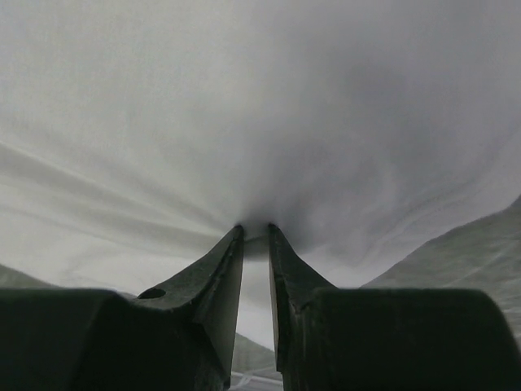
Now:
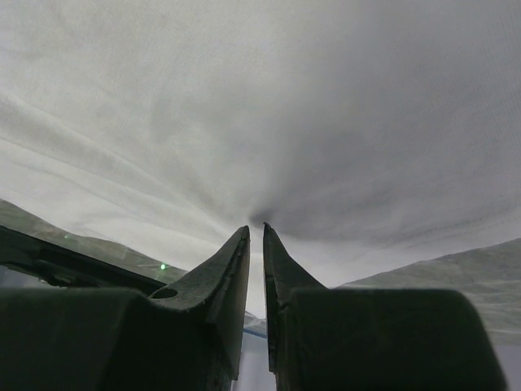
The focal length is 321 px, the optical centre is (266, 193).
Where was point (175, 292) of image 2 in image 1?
on the gripper
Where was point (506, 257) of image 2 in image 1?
[421, 265]
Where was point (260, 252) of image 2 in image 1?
hidden
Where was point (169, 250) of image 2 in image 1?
hidden
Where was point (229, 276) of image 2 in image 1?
on the gripper
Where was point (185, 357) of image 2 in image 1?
on the gripper
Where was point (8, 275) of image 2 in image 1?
out of view
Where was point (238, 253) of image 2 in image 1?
on the gripper
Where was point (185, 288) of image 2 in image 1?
on the gripper
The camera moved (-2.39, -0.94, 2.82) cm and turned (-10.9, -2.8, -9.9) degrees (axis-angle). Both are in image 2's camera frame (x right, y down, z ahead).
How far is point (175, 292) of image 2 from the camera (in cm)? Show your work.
Match in image 1: it moves with the camera, so can't triangulate
Depth by eye ≈ 7.6 cm
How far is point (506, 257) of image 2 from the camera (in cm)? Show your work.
Match in image 1: (421, 265)
Lens distortion: small
Corrected for the turn = (421, 265) rotated by (10.9, 2.8, 9.9) degrees = (426, 230)
Parallax in x = 426 - 506 = -80 px
Pixels from centre = 426 - 266 = 160 px
Depth = (focal length · move right - pixels from centre · move ahead) / parallax = (321 · (-2.39) - 160 · 2.82) / (-80) = (-767.19 - 451.2) / (-80) = -1218.39 / (-80) = 15.2 cm
